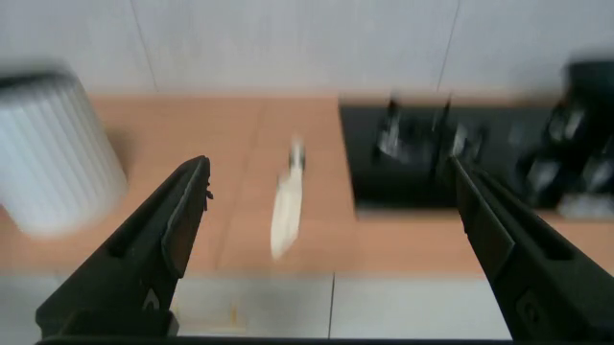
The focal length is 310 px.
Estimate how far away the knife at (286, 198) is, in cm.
46.5
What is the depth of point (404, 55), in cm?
82.2
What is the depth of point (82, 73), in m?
0.84
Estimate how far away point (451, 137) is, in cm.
62.3
